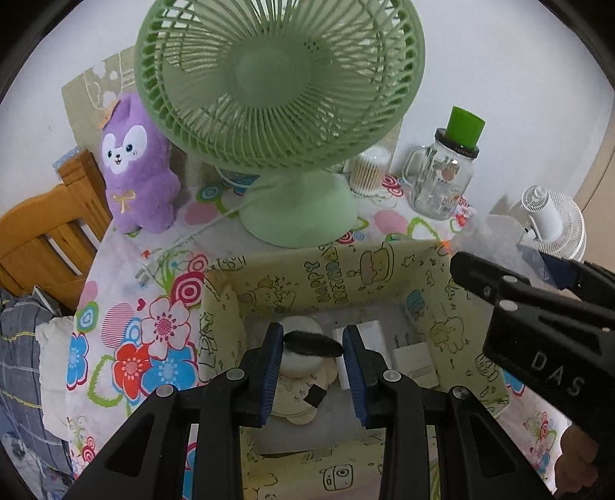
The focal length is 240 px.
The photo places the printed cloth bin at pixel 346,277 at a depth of 19.2 cm.
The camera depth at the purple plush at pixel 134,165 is 22.3 cm.
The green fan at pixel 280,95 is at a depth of 11.5 cm.
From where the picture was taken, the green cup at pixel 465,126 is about 22.3 cm away.
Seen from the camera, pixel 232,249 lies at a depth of 29.0 cm.
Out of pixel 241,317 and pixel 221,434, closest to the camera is pixel 221,434.
